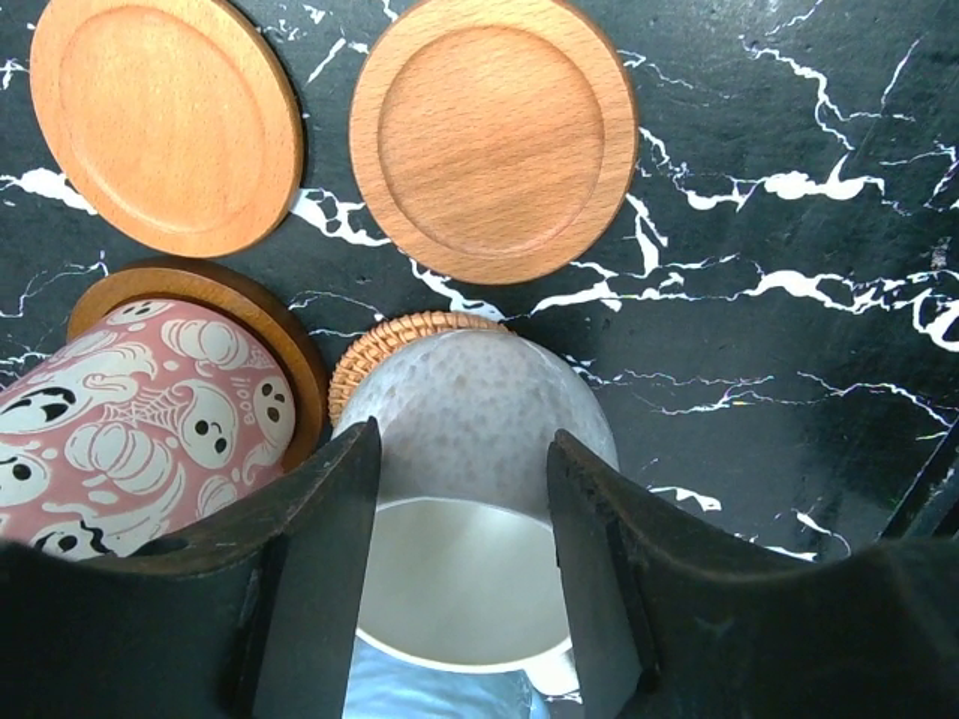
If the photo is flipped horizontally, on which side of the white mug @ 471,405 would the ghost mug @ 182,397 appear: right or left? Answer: right
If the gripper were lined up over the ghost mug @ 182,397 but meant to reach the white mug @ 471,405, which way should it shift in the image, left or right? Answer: right
